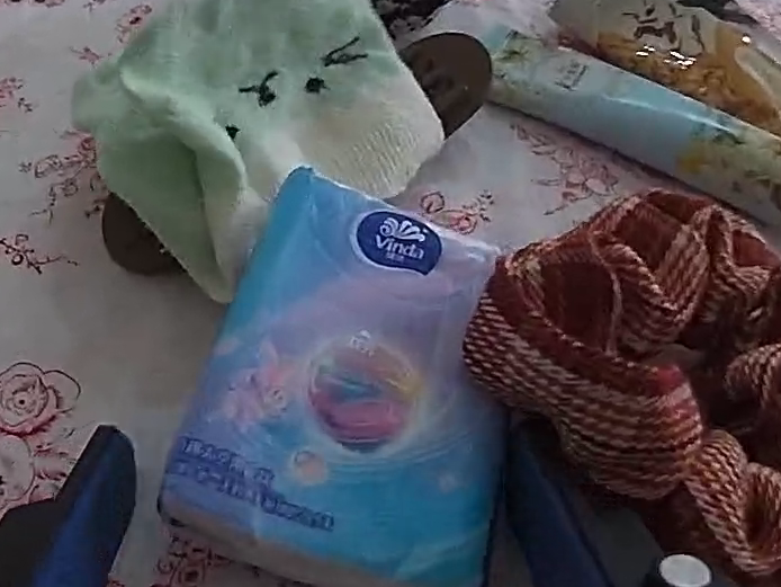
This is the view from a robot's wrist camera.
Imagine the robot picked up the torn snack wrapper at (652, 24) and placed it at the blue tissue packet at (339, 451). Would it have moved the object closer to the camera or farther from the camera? closer
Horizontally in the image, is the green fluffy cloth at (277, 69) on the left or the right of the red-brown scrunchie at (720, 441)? left
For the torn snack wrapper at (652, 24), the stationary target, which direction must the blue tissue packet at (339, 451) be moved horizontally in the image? right
